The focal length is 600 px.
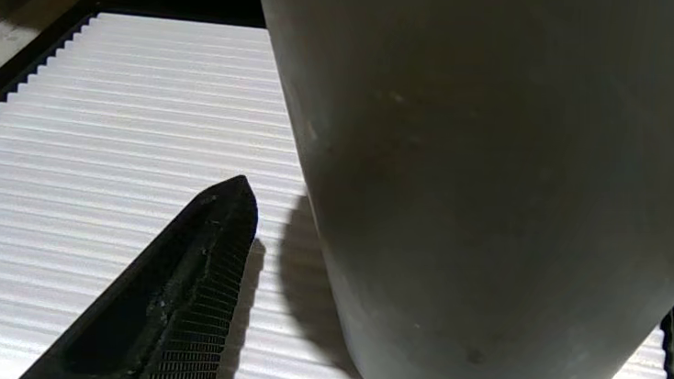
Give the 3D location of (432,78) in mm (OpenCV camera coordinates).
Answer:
(10, -12, 64)

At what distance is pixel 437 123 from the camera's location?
0.221ft

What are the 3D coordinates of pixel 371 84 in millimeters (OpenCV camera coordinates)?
(4, -12, 68)

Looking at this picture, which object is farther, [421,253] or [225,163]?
[225,163]

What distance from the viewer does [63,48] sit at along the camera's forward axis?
0.220 meters

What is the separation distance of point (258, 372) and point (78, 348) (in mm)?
33

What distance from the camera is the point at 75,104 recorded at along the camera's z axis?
195mm

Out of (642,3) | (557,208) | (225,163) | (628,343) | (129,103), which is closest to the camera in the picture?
(642,3)

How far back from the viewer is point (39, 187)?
0.169m

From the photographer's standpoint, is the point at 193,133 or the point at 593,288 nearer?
the point at 593,288

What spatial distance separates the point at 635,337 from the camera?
94 millimetres

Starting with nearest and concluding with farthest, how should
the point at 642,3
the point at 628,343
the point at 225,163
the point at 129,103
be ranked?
the point at 642,3 → the point at 628,343 → the point at 225,163 → the point at 129,103

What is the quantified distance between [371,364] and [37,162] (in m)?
0.120

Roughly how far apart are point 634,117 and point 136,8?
209 millimetres

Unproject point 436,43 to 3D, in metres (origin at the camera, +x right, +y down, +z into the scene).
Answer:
(0.010, -0.015, 0.061)

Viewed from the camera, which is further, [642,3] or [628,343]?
[628,343]

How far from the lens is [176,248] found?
135 millimetres

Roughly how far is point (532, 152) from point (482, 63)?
1.3 cm

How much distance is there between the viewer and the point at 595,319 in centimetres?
9.0

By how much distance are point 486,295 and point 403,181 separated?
26 mm

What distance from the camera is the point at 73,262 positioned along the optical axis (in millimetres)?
148

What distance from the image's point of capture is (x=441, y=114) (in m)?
0.066
